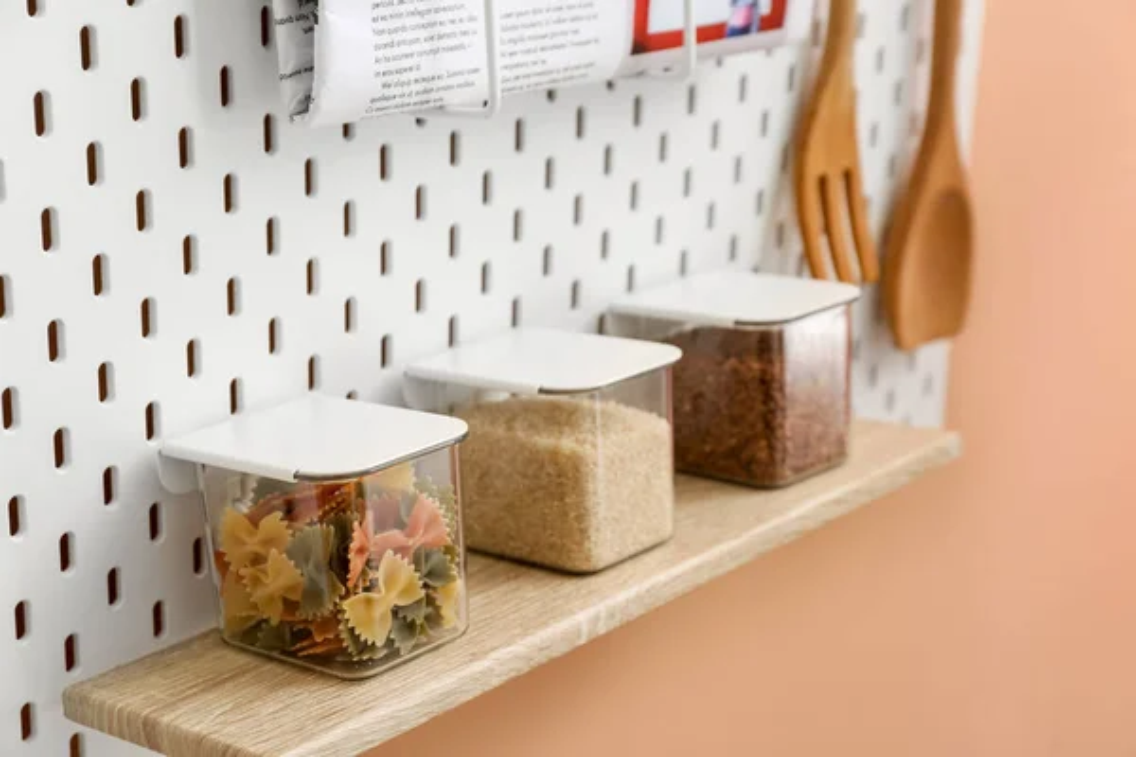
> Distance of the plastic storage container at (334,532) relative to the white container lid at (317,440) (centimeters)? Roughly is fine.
4 cm
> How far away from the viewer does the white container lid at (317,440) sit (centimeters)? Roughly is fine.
89 cm
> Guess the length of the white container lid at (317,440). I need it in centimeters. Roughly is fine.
10 cm
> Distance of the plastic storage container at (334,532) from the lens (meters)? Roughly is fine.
0.86 m
